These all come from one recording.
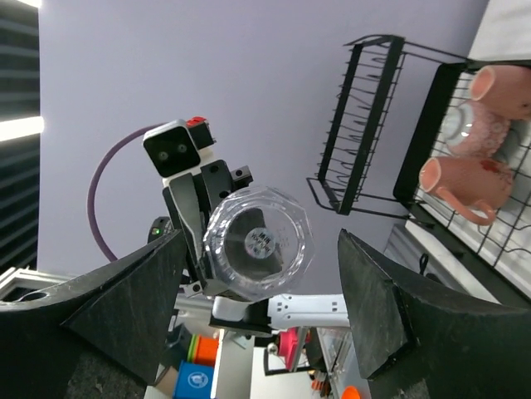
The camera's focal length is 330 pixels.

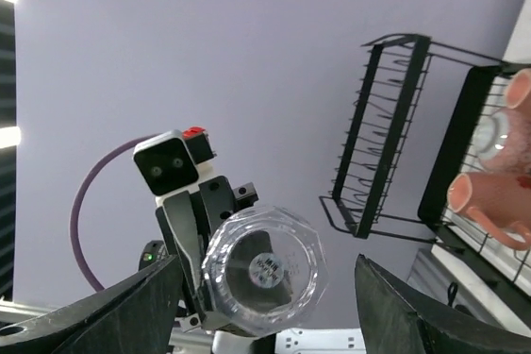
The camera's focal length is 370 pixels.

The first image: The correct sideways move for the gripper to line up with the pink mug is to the right.
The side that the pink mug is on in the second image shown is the right.
